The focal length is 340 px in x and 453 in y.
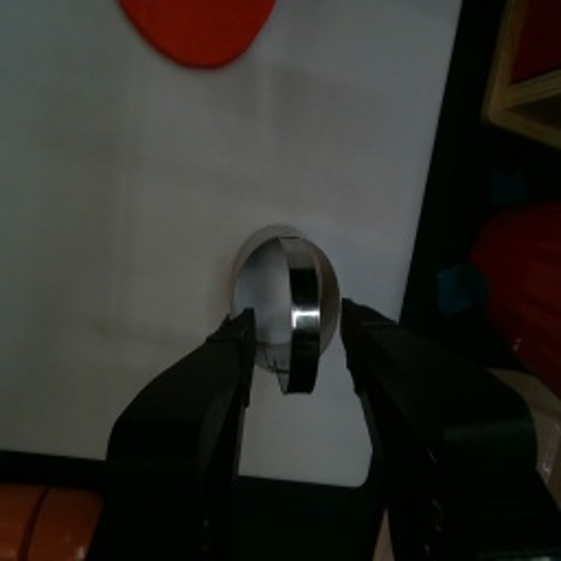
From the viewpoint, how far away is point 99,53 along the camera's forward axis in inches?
7.16

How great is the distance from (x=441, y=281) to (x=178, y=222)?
17.4 centimetres

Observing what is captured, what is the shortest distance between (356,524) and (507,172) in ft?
0.697

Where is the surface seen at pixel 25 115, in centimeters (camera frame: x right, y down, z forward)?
(-13.4, -6.6, 18.0)

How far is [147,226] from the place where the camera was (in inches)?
7.77

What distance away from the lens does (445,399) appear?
0.247ft

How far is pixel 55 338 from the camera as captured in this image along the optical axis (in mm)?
197

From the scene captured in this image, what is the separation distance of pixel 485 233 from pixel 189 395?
217 millimetres

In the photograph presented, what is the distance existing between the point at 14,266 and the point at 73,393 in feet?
0.207

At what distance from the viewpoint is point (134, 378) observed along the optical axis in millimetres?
207

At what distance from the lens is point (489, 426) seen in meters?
0.071

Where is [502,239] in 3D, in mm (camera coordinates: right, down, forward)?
(137, -19, 207)

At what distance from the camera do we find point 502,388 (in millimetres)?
77

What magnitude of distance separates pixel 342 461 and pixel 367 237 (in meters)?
0.117

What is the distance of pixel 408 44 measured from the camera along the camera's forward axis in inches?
8.23

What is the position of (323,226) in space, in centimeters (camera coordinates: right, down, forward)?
(2.8, -2.5, 21.5)

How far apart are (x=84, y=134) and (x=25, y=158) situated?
32 millimetres

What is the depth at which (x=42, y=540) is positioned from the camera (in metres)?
0.184

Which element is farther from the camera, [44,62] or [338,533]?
[338,533]

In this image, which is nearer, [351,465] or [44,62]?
[44,62]
